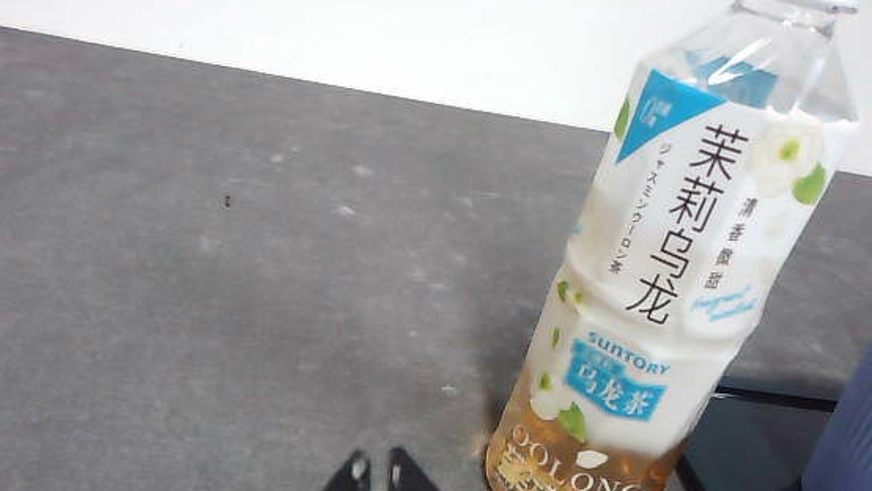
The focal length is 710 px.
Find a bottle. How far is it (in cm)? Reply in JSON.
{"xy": [658, 251], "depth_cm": 20.6}
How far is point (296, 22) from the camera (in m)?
0.67
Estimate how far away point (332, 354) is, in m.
0.34
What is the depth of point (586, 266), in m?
0.23
